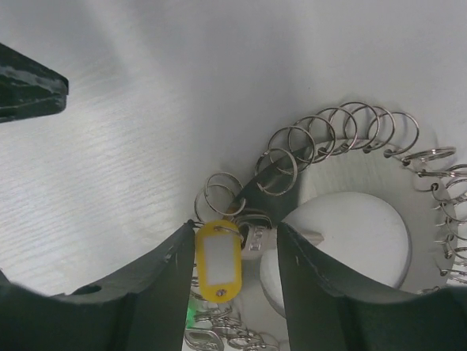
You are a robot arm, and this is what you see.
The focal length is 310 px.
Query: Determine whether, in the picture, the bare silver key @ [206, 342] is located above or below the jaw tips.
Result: Below
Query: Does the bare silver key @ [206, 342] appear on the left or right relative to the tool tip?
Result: Left
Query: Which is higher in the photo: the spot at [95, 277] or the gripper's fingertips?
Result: The gripper's fingertips
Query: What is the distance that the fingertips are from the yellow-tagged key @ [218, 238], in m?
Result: 0.009 m
